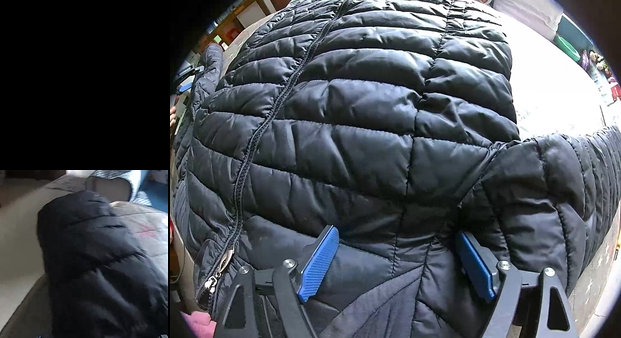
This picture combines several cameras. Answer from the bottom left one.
- How long would a straight line from the surface at column 122, row 280 to the surface at column 62, row 176 be? (in cm) No need to be exact.
= 274
- How long would a straight line from the sleeve @ column 105, row 274 to the surface at column 90, row 323 be? (in cm) No need to be exact.
= 5
- How long would a straight line from the surface at column 19, row 175 to the surface at column 32, row 204 be? (in cm) No need to be exact.
= 110
- How long would a straight line from the surface at column 40, row 325 to the surface at column 137, row 329 be? (in cm) No need to be exact.
= 18
- What's the distance to the sleeve @ column 105, row 274 from the camera position? (in cm) No need to be exact.
= 16
- Depth reading at the surface at column 122, row 280? (in cm) No need to be exact.
= 15
